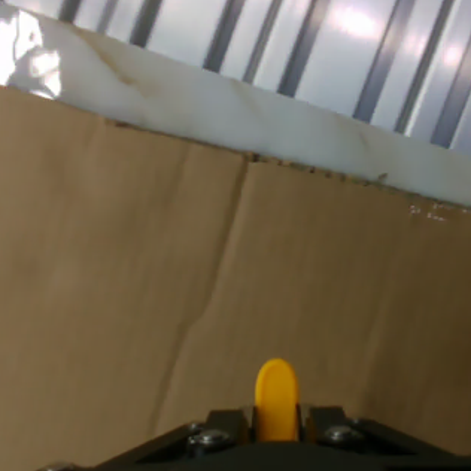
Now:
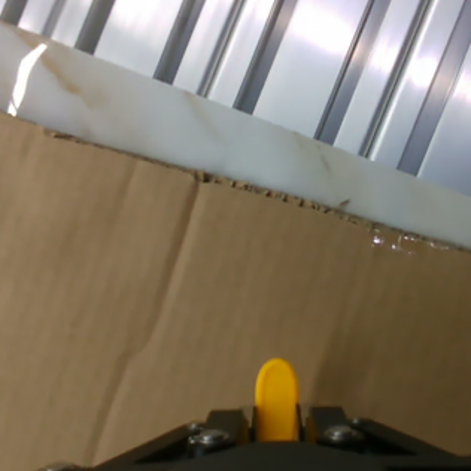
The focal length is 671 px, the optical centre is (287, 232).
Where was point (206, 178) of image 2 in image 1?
[255, 158]
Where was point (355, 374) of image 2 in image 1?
[398, 333]
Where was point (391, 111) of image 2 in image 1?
[422, 93]
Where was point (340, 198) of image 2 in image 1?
[378, 172]
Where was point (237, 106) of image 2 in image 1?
[280, 91]
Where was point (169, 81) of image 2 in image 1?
[216, 70]
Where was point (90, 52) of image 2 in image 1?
[142, 46]
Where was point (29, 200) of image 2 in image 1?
[92, 185]
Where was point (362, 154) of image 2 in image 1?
[398, 130]
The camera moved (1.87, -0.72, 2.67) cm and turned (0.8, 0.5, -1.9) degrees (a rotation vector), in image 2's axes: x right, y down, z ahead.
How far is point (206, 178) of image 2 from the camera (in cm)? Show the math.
In image 1: (255, 158)
Lens distortion: small
With the camera's turn undone = (255, 158) rotated by (-0.8, -0.5, 1.9) degrees = (251, 166)
Disparity in x = 251 − 206 = 45 px
Pixels from centre = 251 − 287 = -36 px
Depth = (focal length × move right − pixels from centre × move ahead) / disparity = (671 × 1.87 − (-36) × 2.67) / 45 = (1254.77 − (-96.12)) / 45 = 1350.89 / 45 = 30.0 cm
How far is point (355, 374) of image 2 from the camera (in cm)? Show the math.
In image 1: (398, 333)
Lens distortion: small
With the camera's turn undone = (398, 333) rotated by (-0.8, -0.5, 1.9) degrees = (389, 346)
Disparity in x = 389 − 355 = 34 px
Pixels from centre = 389 − 287 = 102 px
Depth = (focal length × move right − pixels from centre × move ahead) / disparity = (671 × 1.87 − 102 × 2.67) / 34 = (1254.77 − 272.34) / 34 = 982.43 / 34 = 28.9 cm
